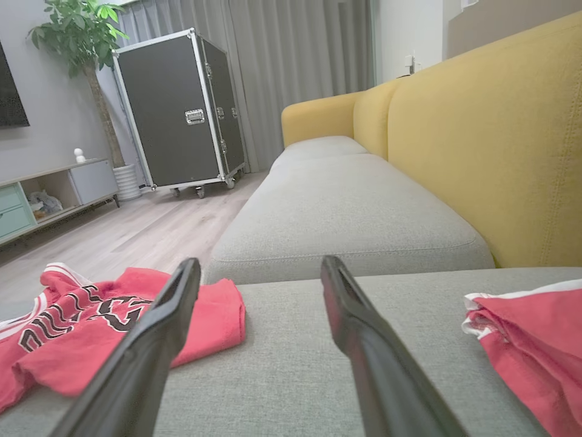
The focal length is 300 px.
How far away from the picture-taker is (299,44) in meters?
3.231

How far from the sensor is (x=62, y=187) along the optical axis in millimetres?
2275

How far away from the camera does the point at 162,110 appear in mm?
2435

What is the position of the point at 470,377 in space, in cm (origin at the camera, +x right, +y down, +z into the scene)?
(13.5, 12.0, 22.8)

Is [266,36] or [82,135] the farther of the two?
[266,36]

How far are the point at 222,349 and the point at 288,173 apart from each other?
3.244 ft

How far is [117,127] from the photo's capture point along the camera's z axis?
3.213 meters

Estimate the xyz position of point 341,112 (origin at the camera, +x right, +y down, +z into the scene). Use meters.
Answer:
(0.400, -0.863, 2.586)

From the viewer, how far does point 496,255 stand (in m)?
0.586

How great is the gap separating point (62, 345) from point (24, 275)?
175.7cm

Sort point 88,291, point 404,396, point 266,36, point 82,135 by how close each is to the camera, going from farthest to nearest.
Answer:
point 266,36 → point 82,135 → point 88,291 → point 404,396

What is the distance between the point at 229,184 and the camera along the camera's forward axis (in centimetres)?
276.6

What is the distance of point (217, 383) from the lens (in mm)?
235

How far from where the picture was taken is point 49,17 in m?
2.568

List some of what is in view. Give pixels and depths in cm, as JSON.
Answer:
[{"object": "yellow backrest", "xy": [535, 152], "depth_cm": 49.3}, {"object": "leafy plant", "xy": [81, 36], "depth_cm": 254.6}, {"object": "white ribbed pot", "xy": [128, 181], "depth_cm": 302.2}, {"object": "black wheeled case", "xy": [177, 109], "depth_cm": 242.7}]

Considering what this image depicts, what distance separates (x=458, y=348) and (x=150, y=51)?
9.092 ft

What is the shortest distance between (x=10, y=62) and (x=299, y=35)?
2.592 metres

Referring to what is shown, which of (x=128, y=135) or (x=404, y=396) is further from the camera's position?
(x=128, y=135)
